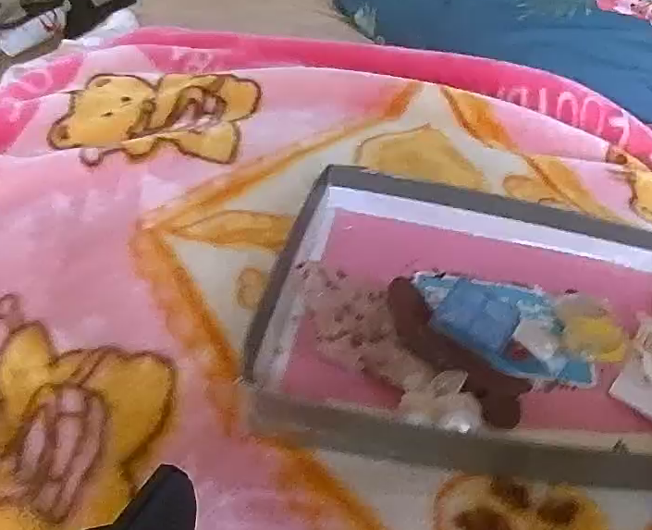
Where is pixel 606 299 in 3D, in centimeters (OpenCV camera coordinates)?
(21.0, 2.3, 39.2)

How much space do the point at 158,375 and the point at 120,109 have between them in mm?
334

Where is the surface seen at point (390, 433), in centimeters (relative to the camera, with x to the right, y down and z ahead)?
(3.0, 8.0, 26.3)

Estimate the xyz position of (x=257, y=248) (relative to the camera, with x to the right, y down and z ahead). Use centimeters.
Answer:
(-4.9, -1.2, 40.8)

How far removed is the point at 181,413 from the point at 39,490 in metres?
0.090

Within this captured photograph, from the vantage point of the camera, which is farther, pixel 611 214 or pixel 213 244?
pixel 611 214

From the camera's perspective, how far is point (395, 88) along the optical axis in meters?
0.613

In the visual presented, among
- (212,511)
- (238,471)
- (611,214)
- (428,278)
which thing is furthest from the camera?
(611,214)

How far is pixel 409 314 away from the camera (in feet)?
1.059

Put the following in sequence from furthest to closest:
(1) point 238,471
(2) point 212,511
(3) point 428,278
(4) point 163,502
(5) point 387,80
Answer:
(5) point 387,80
(3) point 428,278
(1) point 238,471
(2) point 212,511
(4) point 163,502

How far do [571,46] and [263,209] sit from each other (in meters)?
0.437

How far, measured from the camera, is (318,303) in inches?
12.26

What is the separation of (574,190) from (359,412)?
1.227 feet

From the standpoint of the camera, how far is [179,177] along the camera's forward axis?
47.3 cm

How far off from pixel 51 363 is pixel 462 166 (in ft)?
1.315

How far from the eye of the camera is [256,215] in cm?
44.0

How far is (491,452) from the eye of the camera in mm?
260

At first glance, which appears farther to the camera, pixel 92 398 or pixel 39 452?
pixel 92 398

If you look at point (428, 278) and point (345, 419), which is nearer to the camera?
point (345, 419)

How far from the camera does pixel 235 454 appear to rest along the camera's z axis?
0.278 meters

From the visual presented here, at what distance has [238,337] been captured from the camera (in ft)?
1.112

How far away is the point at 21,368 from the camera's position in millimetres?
306

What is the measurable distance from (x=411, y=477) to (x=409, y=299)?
10.7 centimetres
